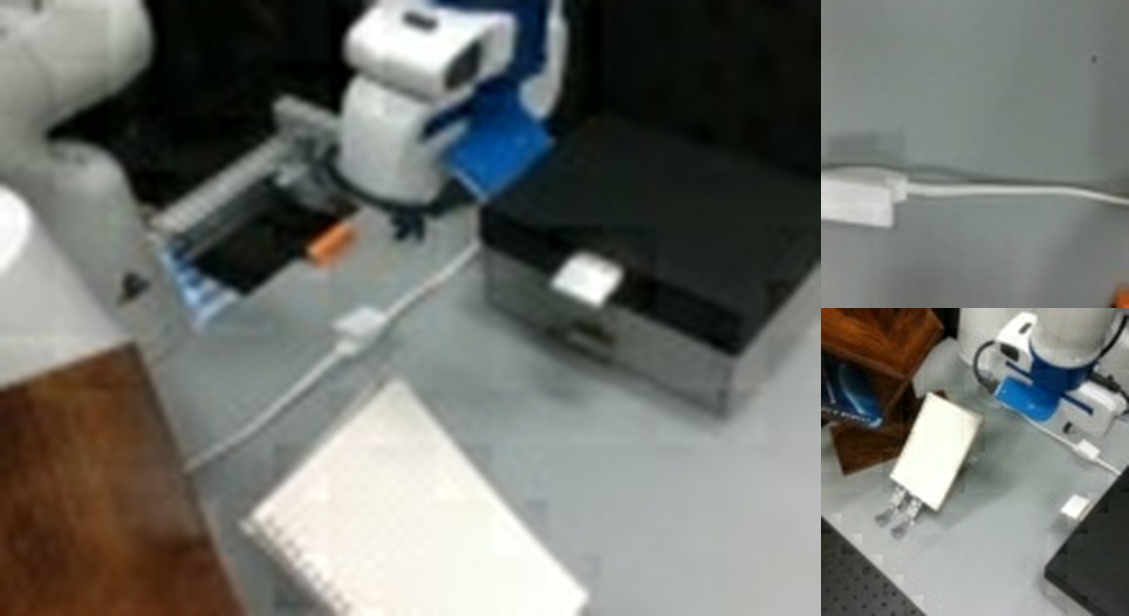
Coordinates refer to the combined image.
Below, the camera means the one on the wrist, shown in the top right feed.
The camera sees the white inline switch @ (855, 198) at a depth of 305 millimeters.
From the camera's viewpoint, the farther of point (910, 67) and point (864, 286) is point (864, 286).
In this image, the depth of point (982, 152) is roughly 330 millimeters.
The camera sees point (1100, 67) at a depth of 310 millimeters.
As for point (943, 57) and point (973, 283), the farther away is point (973, 283).
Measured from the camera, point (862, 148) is 317 millimeters away.
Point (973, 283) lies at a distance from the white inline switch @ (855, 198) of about 132 millimeters.
